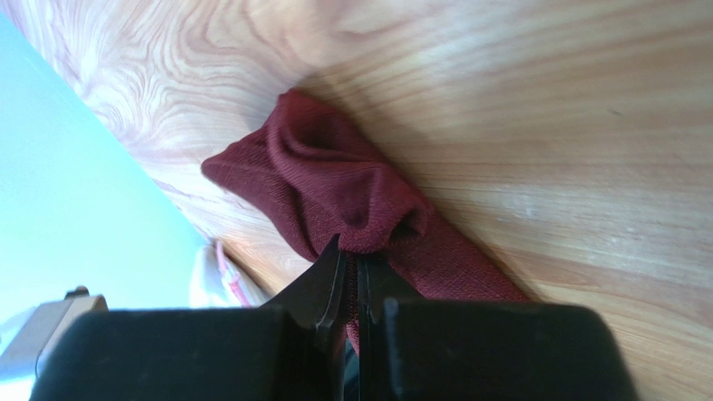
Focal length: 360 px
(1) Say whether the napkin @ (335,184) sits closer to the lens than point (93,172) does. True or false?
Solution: True.
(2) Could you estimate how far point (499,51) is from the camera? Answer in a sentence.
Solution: It's 79 millimeters away.
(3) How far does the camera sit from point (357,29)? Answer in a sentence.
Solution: That's 101 millimeters.
